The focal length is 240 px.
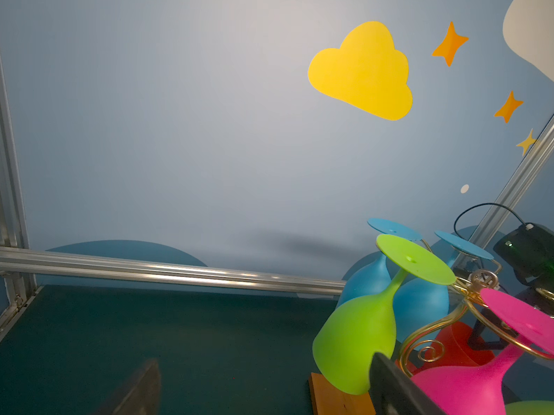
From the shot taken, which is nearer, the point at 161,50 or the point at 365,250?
the point at 161,50

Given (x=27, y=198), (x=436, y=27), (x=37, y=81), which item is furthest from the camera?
(x=436, y=27)

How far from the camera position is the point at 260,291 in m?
0.618

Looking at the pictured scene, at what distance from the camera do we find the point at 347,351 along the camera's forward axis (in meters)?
0.236

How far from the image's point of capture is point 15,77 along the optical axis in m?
0.334

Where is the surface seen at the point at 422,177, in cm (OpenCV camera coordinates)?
(35.7, -6.5, 61.2)

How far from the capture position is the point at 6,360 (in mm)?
312

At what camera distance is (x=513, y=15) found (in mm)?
504

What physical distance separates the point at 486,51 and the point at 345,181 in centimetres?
35.2

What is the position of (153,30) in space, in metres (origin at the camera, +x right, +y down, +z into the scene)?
(-0.186, -0.246, 0.363)

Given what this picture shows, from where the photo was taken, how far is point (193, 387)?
363 mm

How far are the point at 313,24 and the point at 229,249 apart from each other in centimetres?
43.9

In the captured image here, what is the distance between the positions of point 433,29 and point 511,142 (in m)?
0.369

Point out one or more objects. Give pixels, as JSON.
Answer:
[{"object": "gold wire wine glass rack", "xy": [484, 281]}]

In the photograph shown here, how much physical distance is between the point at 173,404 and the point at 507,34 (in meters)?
0.871

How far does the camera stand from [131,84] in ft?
1.243

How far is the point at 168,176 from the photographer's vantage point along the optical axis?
45.0cm

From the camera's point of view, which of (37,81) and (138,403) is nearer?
(138,403)
